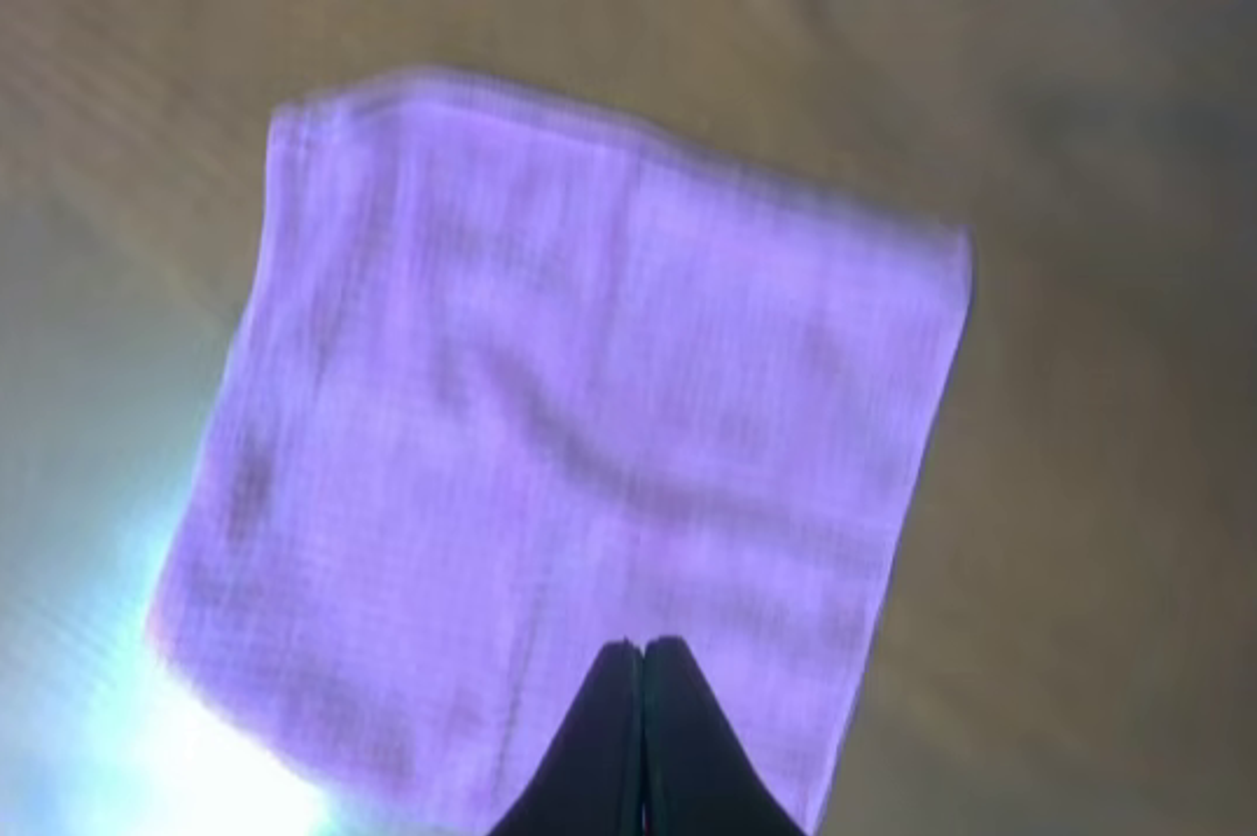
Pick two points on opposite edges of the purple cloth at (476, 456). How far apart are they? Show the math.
Physical span ~ 29.0 cm
Endpoints: (223, 384), (888, 574)
Apparent span = sqrt((888 - 223)**2 + (574 - 384)**2) = 692 px
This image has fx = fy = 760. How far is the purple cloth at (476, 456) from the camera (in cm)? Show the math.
Depth = focal length * physical span / apparent span = 760 * 29.0 / 692 = 31.8 cm
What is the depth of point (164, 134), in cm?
31.3
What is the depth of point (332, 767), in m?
0.324
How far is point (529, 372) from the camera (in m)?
0.313
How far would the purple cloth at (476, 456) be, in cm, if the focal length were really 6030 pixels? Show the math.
Depth = focal length * physical span / apparent span = 6030 * 29.0 / 692 = 252.7 cm
